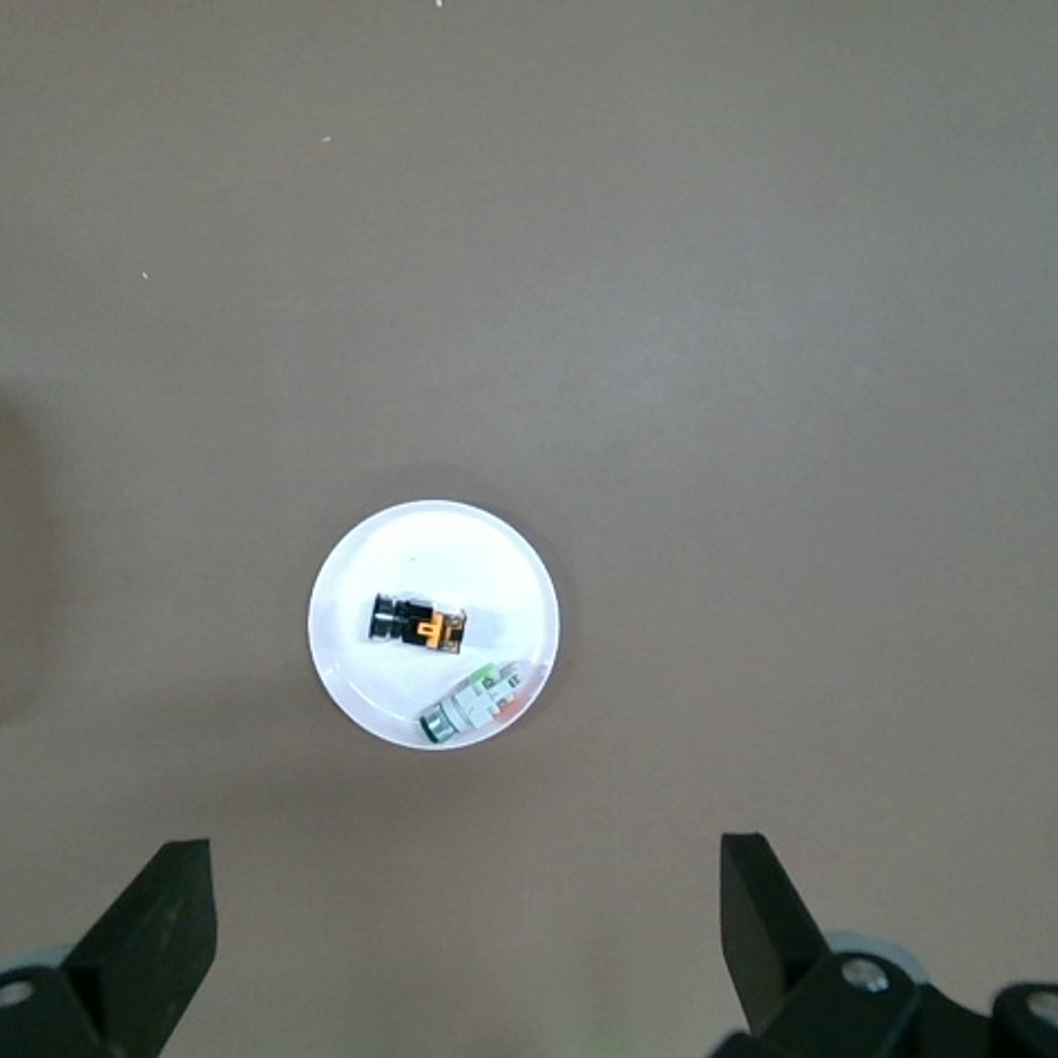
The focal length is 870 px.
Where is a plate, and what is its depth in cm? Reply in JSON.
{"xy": [451, 556], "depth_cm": 64.9}
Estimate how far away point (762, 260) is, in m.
0.644
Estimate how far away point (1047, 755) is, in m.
0.669
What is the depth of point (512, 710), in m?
0.636
